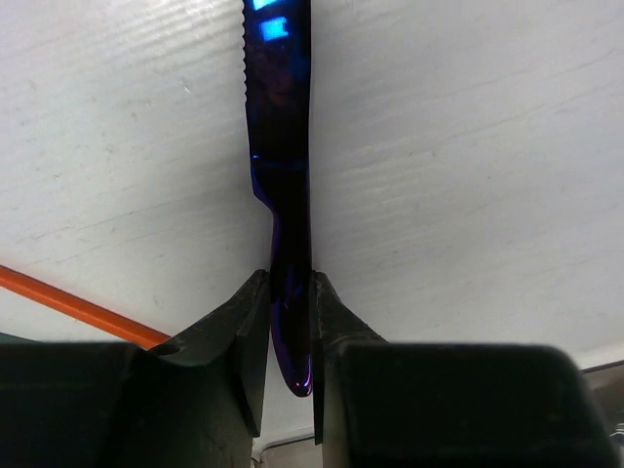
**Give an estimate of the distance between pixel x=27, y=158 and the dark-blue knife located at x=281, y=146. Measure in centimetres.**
8.3 cm.

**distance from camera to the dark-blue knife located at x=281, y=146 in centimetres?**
12.1 cm.

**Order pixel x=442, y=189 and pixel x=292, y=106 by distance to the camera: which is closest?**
Pixel x=292, y=106.

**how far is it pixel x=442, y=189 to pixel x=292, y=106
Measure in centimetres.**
6.1 cm.

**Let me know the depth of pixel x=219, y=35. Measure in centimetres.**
10.8 cm.

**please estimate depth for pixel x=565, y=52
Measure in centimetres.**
11.5 cm.

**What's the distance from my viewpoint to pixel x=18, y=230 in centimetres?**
13.5 cm.

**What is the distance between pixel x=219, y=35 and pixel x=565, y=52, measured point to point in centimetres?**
10.4 cm.

